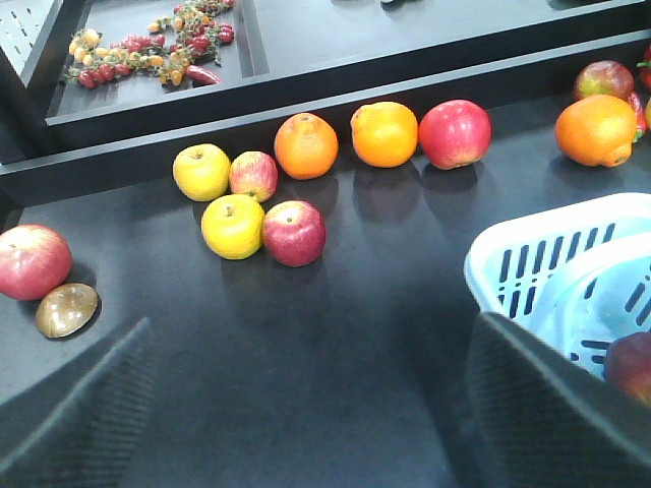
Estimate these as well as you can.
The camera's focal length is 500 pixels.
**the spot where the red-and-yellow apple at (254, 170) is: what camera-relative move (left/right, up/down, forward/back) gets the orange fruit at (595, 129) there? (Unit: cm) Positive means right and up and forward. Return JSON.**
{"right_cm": -42.6, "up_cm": -4.4, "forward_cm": 5.4}

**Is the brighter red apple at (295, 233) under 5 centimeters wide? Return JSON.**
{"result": false}

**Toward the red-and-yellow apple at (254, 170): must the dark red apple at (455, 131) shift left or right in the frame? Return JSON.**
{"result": "left"}

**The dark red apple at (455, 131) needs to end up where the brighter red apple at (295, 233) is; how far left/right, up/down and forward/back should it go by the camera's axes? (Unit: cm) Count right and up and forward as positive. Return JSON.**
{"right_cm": -20.4, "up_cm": -13.0, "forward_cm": -6.9}

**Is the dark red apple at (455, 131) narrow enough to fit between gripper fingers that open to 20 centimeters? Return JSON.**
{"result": true}

